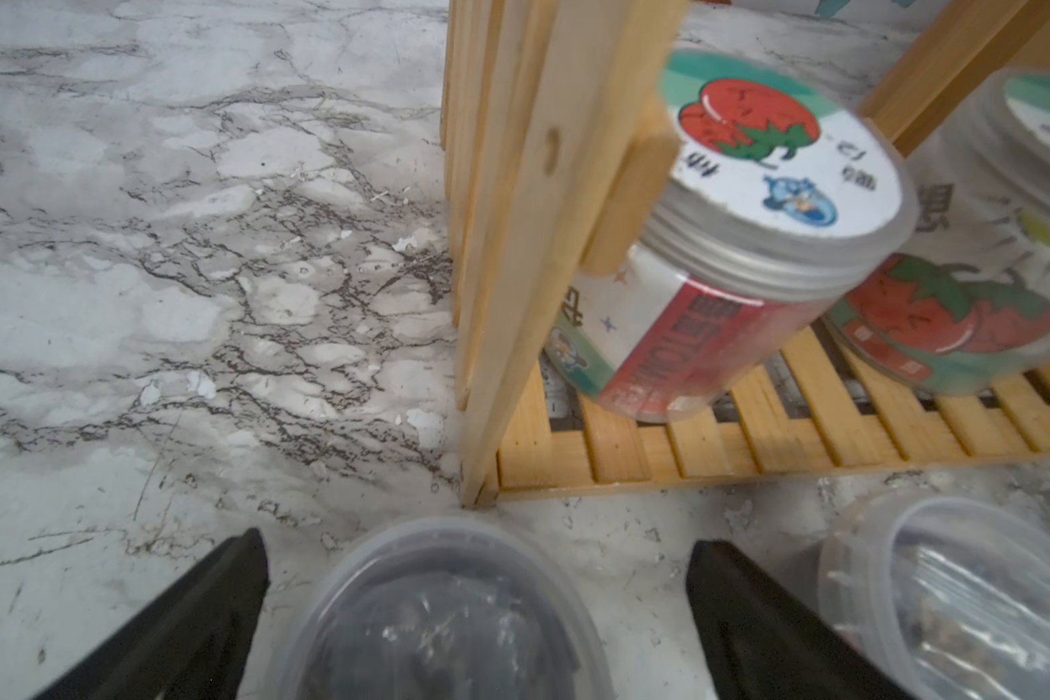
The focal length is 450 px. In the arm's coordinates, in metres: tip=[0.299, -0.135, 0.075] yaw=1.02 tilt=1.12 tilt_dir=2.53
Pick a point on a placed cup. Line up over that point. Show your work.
Placed cup: at (438, 611)
Spot straight below the gripper: (470, 566)
Error right in the image ≈ -0.007 m
Error up in the image ≈ -0.008 m
Image right, in the arm's axes = (cos(yaw), sin(yaw)) = (cos(1.02), sin(1.02)) = (0.523, 0.852)
Image up, in the arm's axes = (-sin(yaw), cos(yaw)) = (-0.852, 0.523)
Move = error right * image right + error up * image up = -0.007 * (0.523, 0.852) + (-0.008) * (-0.852, 0.523) = (0.003, -0.010) m
Goal = tip + move = (0.299, -0.135) + (0.003, -0.010) = (0.302, -0.145) m
Distance to move = sqrt(0.003^2 + (-0.010)^2) = 0.010 m
Lined up before moving (within 0.02 m)? 0.010 < 0.02, so yes
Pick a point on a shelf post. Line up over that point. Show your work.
Shelf post: at (557, 171)
Spot straight below the gripper: (470, 566)
Error right in the image ≈ 0.000 m
Error up in the image ≈ 0.027 m
Image right, in the arm's axes = (cos(yaw), sin(yaw)) = (cos(1.02), sin(1.02)) = (0.523, 0.852)
Image up, in the arm's axes = (-sin(yaw), cos(yaw)) = (-0.852, 0.523)
Move = error right * image right + error up * image up = 0.000 * (0.523, 0.852) + 0.027 * (-0.852, 0.523) = (-0.023, 0.014) m
Goal = tip + move = (0.299, -0.135) + (-0.023, 0.014) = (0.276, -0.121) m
Distance to move = sqrt((-0.023)^2 + 0.014^2) = 0.027 m
Lined up before moving (within 0.02 m)? 0.027 >= 0.02, so no
